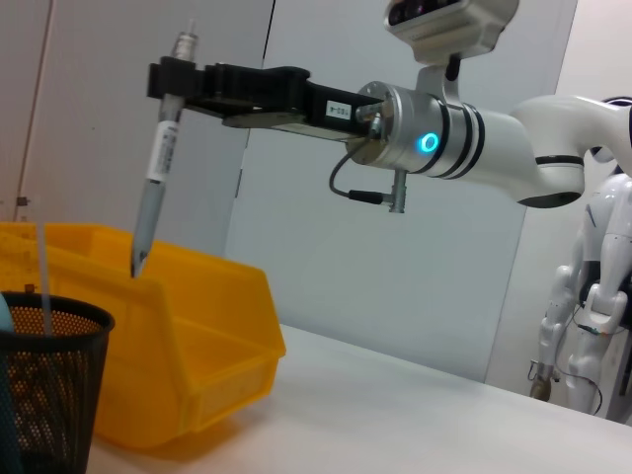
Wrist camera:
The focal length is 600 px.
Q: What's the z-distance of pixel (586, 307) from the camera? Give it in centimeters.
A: About 172.8 cm
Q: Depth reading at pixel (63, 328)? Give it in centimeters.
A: About 34.8 cm
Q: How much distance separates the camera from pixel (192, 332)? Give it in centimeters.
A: About 51.8 cm
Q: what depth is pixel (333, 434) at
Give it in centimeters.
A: About 51.0 cm
